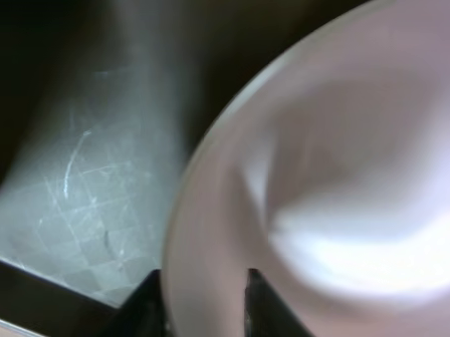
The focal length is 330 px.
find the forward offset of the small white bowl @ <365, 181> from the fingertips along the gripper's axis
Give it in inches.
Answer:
0.9in
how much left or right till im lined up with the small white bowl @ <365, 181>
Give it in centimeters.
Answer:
Right: 5.2cm
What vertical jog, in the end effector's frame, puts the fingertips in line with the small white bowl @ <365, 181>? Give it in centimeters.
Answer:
Up: 2.8cm
